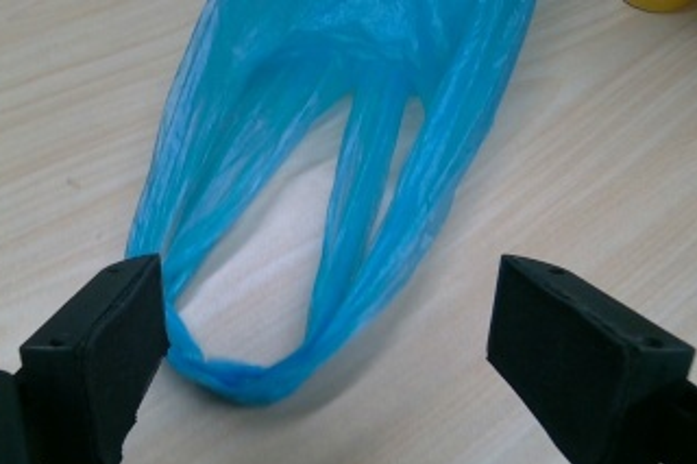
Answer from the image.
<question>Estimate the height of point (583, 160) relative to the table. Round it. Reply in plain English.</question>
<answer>Relative to the table, the height of point (583, 160) is 0 cm.</answer>
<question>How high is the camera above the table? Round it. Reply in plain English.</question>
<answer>The camera is 15 cm above the table.</answer>
